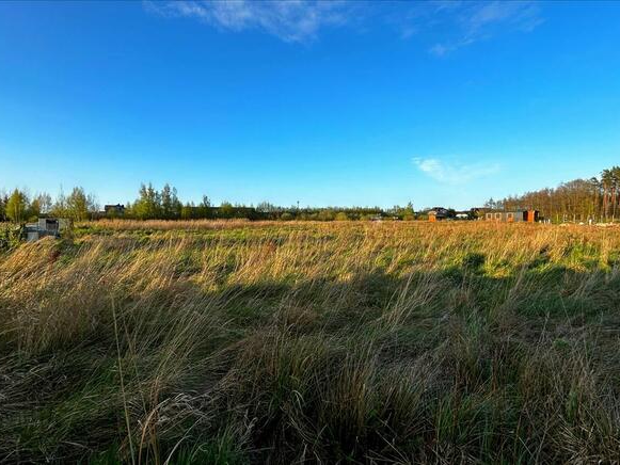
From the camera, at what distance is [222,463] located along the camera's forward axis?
4.70ft

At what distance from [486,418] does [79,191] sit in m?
49.8

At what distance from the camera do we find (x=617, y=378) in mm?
2088

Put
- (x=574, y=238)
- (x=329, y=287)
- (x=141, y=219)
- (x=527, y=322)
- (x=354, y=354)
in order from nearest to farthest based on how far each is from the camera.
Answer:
1. (x=354, y=354)
2. (x=527, y=322)
3. (x=329, y=287)
4. (x=574, y=238)
5. (x=141, y=219)

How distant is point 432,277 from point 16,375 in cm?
484

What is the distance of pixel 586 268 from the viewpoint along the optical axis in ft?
21.4

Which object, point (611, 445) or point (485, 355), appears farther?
point (485, 355)

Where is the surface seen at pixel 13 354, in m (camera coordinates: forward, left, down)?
(2.26, 1.95, 0.81)

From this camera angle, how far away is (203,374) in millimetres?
2221

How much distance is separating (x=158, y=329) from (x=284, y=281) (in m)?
2.33

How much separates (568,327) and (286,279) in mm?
3516

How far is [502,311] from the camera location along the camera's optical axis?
11.7 feet

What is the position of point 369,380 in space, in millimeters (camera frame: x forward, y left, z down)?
(1937, -351, 865)

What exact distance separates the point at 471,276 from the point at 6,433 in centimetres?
545

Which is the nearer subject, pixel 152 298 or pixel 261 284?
pixel 152 298

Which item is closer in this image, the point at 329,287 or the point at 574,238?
the point at 329,287

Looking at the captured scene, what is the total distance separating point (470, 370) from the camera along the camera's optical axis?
2297 millimetres

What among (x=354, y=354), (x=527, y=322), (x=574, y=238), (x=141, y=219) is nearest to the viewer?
(x=354, y=354)

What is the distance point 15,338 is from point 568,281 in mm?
6963

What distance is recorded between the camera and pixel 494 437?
5.48ft

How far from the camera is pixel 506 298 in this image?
4215 mm

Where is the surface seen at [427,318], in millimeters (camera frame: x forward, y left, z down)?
(3559, -1269, 930)

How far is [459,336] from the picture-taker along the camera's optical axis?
2.65 metres
